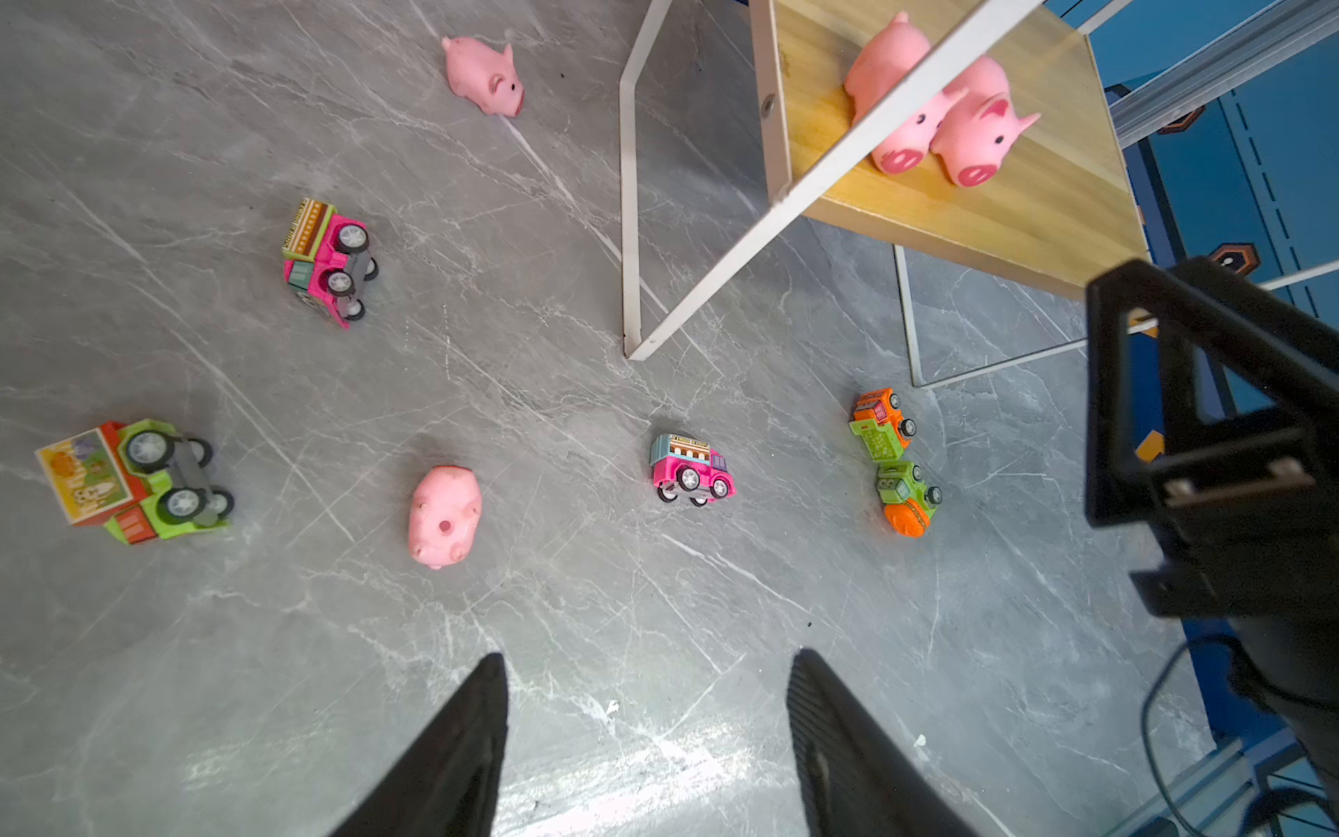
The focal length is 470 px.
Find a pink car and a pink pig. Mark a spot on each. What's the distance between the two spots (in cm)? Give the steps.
Pink car: pixel (690, 472), depth ≈ 27.5 cm
Pink pig: pixel (481, 71), depth ≈ 27.6 cm
Offset across the image ≈ 25.2 cm
Depth offset = 27.6 − 27.5 = 0.1 cm
Total distance = √(offset across the image² + depth offset²) = √(25.2² + 0.1²) = 25.2 cm
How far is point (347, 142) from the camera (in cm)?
26.0
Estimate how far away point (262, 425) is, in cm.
21.8
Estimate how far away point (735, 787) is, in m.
0.280
